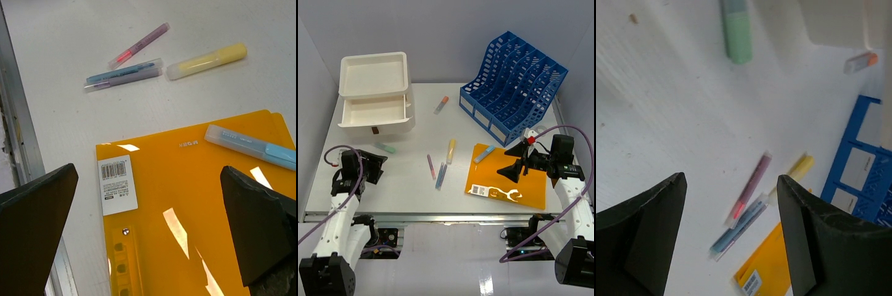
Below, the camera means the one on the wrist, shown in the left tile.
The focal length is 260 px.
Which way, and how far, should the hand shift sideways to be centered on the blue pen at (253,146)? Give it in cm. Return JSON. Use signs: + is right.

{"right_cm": 11.9}

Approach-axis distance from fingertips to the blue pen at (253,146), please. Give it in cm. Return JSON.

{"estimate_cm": 10.9}

